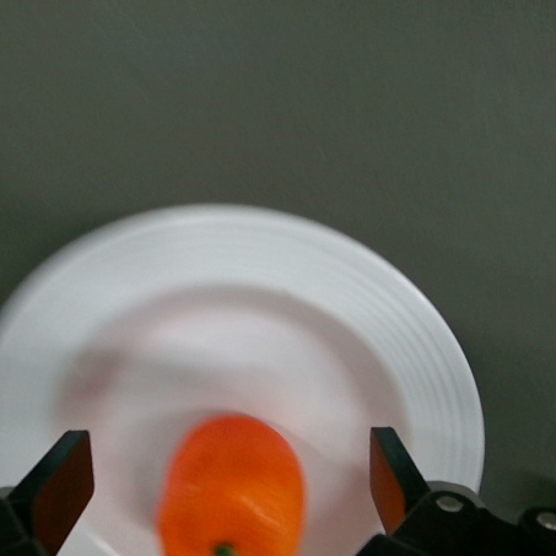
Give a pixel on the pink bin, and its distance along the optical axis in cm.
The camera can't see the pink bin from here.
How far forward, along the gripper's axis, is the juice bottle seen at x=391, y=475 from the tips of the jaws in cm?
I can't tell, because I don't see any juice bottle.
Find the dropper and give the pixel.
I can't answer that: there isn't a dropper in the photo.
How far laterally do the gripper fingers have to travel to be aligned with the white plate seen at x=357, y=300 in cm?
In the left-right direction, the white plate seen at x=357, y=300 is displaced from the claw by 4.9cm to the right.
